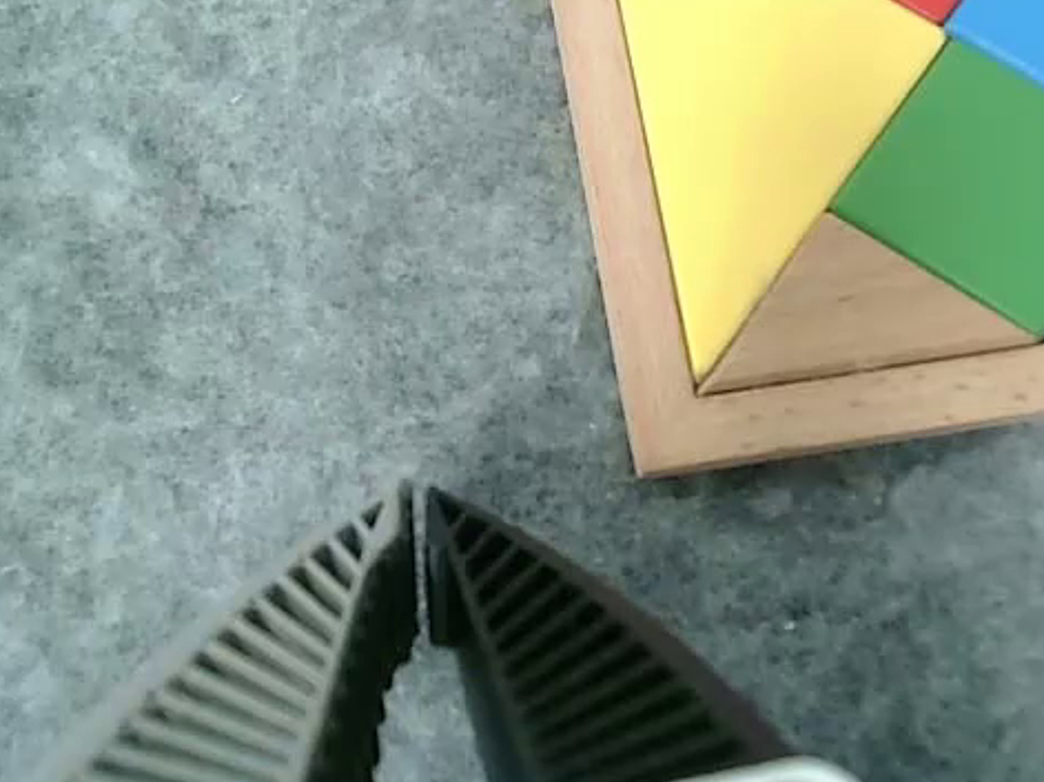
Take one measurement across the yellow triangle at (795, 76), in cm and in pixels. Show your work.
Actual size ≈ 4.6 cm
Endpoints: (642, 107), (937, 48)
Size in the image = √((937 − 642)² + (107 − 48)²) = 301 px
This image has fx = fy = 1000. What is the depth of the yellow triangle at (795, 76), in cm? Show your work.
Depth = focal length × actual size ÷ size in the image = 1000 × 4.6 ÷ 301 = 15.3 cm
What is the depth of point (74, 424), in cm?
15.9
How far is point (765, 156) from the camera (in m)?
0.153
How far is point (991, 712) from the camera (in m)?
0.141
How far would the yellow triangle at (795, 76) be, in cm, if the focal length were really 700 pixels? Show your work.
Depth = focal length × actual size ÷ size in the image = 700 × 4.6 ÷ 301 = 10.7 cm
